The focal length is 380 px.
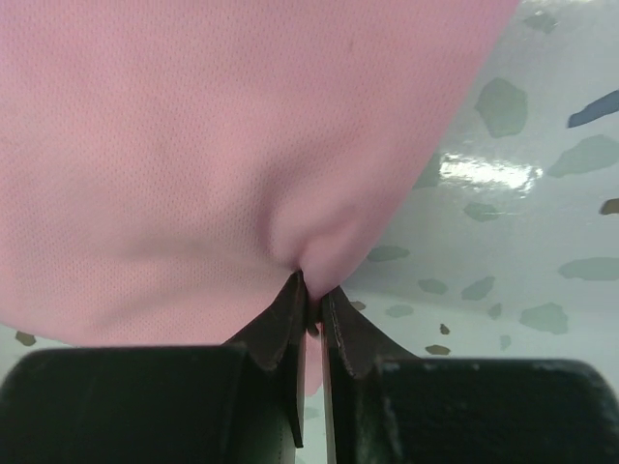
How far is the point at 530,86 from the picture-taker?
111mm

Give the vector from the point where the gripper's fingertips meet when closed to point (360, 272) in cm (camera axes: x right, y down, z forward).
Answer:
(1.9, -0.4, 0.4)

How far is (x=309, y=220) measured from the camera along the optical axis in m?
0.127

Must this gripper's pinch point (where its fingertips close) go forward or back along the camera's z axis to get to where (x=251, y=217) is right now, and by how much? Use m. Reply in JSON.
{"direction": "back", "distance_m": 0.023}

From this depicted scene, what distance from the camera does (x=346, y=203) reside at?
0.404ft

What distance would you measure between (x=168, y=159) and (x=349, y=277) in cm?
8.1

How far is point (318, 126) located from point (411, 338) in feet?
0.333

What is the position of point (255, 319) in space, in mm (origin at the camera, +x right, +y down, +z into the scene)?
(-16, 21, 98)

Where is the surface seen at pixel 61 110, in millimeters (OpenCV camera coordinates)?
(-80, -40, 118)

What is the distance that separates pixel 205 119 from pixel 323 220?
0.161 ft

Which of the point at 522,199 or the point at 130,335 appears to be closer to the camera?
the point at 522,199

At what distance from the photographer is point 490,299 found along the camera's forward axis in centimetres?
15.0

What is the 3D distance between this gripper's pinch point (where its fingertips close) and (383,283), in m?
0.029

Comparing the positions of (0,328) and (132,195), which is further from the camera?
(0,328)

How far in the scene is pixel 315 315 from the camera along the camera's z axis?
0.439 feet

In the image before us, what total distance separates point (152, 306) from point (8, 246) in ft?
0.179

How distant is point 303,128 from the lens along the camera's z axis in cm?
11.7

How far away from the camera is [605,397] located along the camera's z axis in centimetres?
3.2

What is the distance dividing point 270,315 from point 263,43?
7.7 cm

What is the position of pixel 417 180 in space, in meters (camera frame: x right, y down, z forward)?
(0.035, -0.020, 0.131)

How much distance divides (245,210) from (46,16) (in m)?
0.080

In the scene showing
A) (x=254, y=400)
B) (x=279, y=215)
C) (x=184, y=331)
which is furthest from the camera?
(x=184, y=331)

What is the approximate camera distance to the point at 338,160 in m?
0.120

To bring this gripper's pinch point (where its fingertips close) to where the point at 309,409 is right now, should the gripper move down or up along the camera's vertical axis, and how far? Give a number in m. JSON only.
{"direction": "down", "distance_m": 0.074}

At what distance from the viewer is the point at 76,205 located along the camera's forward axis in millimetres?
129

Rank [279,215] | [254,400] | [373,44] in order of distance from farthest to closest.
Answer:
[279,215] > [373,44] > [254,400]

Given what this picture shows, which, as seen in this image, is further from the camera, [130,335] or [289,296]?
[130,335]
